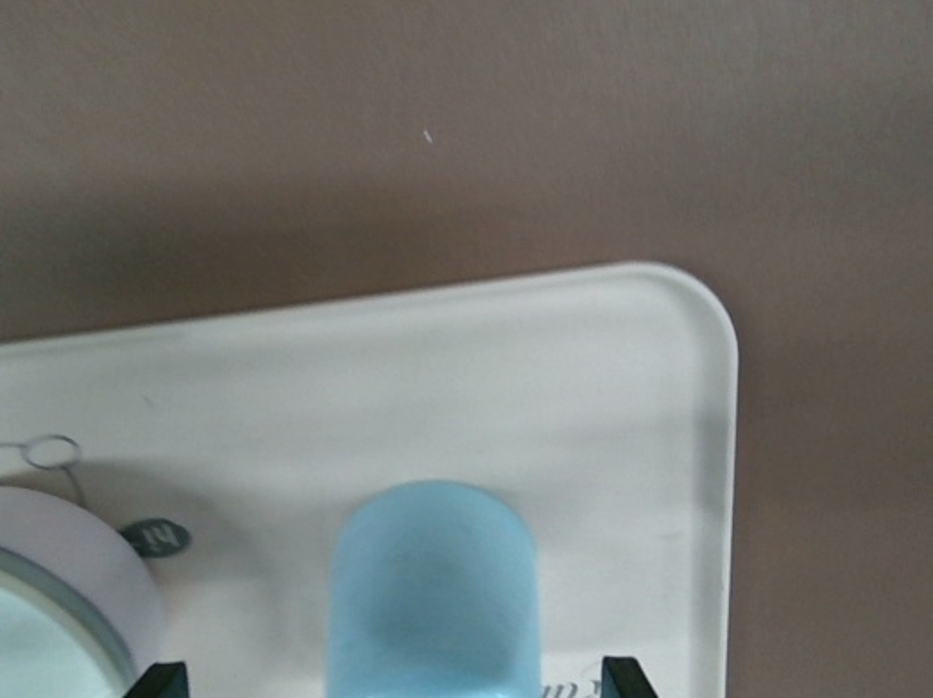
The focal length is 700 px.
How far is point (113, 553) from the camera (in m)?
0.224
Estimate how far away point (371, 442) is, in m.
0.233
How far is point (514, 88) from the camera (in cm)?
19.5
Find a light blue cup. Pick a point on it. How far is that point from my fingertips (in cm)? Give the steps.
Where the fingertips would meet: pixel (399, 672), depth ≈ 16.4 cm
Light blue cup: pixel (434, 627), depth ≈ 18.2 cm
Forward = object depth - fingertip depth = 18.2 - 16.4 = 1.8 cm
Right of the fingertips ≈ 0.8 cm
Down from the fingertips ≈ -0.5 cm
Total distance = √(forward² + right² + down²) = √(1.8² + 0.8² + (-0.5)²) = 2.0 cm
